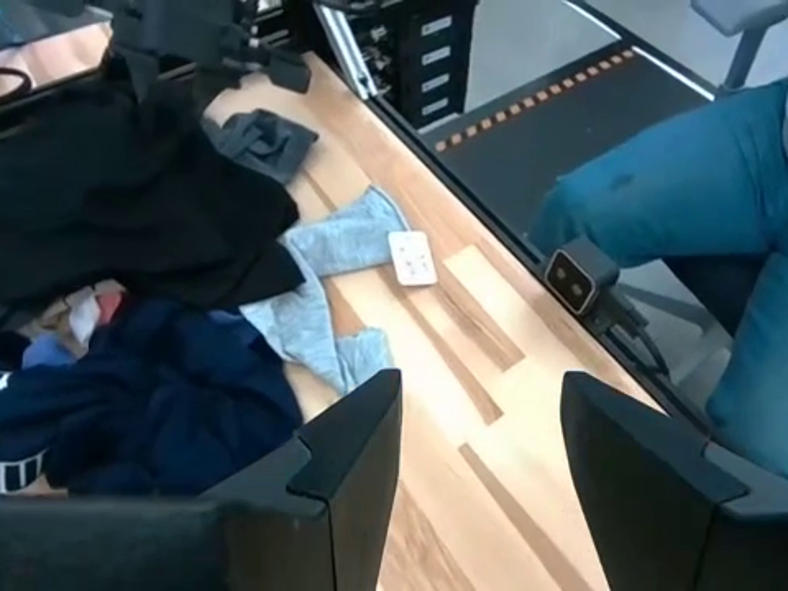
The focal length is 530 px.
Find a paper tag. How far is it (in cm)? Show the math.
Position in the image: (409, 245)
Endpoints: (406, 232), (418, 285)
Size in the image = √((418 - 406)² + (285 - 232)²) = 54 px
Actual size ≈ 4.8 cm
Depth = focal length × actual size / size in the image = 530 × 4.8 / 54 = 47.1 cm
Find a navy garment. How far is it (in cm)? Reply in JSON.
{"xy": [140, 421], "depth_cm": 32.2}
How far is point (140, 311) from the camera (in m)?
0.36
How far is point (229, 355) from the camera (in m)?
0.36
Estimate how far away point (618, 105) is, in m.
1.84
